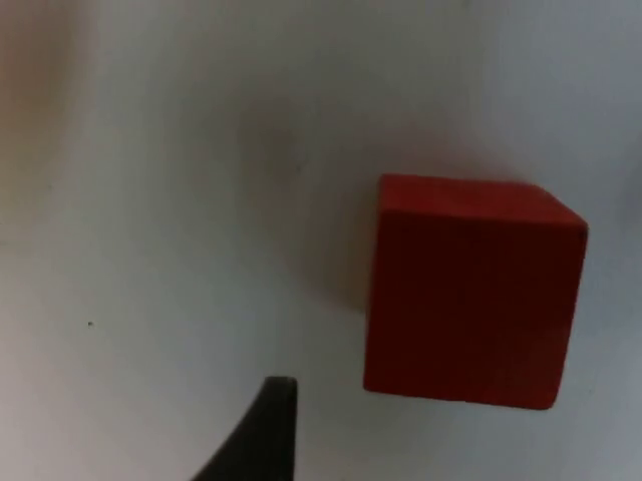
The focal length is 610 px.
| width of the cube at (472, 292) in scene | 5.0 cm |
